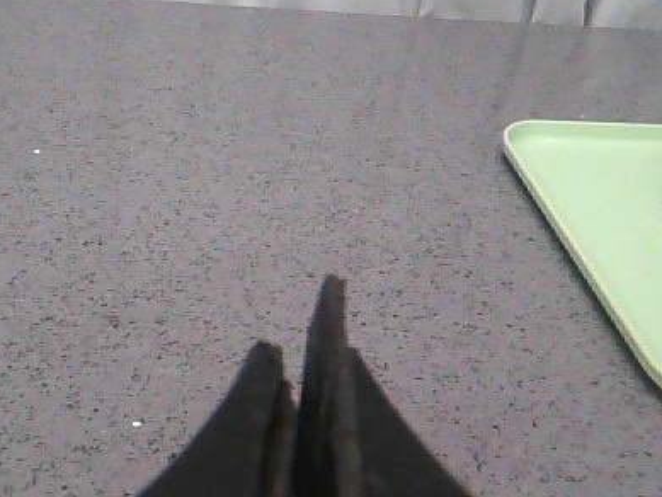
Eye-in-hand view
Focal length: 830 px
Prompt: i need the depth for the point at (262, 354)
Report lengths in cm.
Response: Close to 11.8 centimetres.

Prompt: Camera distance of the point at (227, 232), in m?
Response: Approximately 0.439 metres.

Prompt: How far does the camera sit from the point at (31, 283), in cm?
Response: 38.7 centimetres.

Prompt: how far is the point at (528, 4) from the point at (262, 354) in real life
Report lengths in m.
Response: Approximately 0.723 metres.

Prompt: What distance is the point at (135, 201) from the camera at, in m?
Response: Depth: 0.454 metres.

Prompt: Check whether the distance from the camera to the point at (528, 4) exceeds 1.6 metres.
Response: no

